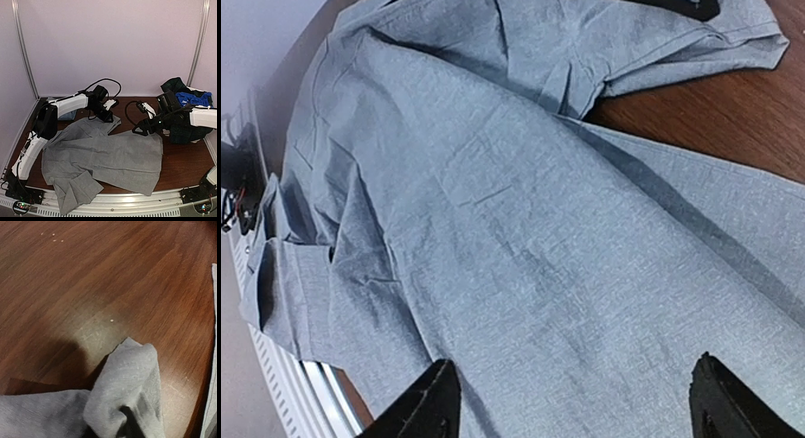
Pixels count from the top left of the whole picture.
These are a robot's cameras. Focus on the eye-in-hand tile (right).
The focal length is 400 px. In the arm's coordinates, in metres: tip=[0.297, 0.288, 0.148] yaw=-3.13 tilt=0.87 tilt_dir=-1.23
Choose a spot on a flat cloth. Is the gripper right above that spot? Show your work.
Flat cloth: at (541, 242)
Where the gripper would land: (661, 348)
Offset right in the picture ≈ -0.070 m
Offset up in the picture ≈ 0.068 m
Picture right, in the arm's axes = (cos(yaw), sin(yaw)) = (cos(-3.13), sin(-3.13)) = (-1.000, -0.012)
Picture up, in the arm's axes = (-sin(yaw), cos(yaw)) = (0.012, -1.000)
Move = offset right · picture right + offset up · picture up = -0.070 · (-1.000, -0.012) + 0.068 · (0.012, -1.000) = (0.071, -0.067) m
New position = tip + move = (0.297, 0.288) + (0.071, -0.067) = (0.368, 0.221) m
Length of the move = √(0.071² + (-0.067)²) = 0.098 m
Lined up (within 0.02 m)? 0.098 ≥ 0.02, so no
